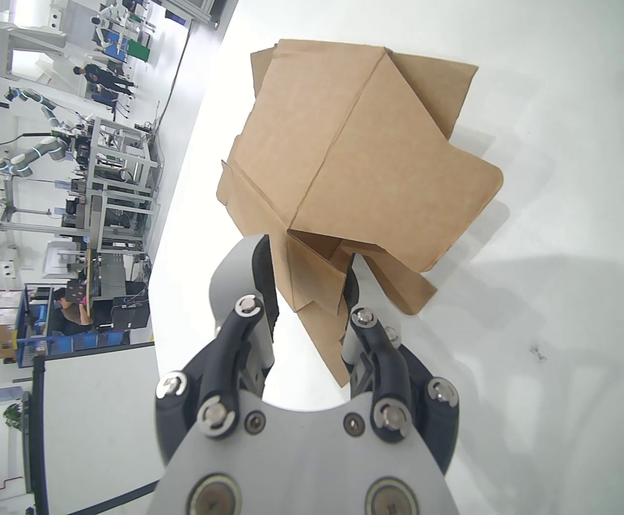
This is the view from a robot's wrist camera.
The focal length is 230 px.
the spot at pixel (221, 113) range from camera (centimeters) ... 30.0
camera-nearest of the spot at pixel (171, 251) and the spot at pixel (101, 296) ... spot at pixel (171, 251)
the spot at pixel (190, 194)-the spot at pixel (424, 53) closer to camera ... spot at pixel (424, 53)
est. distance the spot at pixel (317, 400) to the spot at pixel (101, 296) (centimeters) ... 415.3
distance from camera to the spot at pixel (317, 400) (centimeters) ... 16.1
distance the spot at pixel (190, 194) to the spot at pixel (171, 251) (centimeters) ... 12.8
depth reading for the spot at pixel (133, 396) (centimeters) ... 56.5
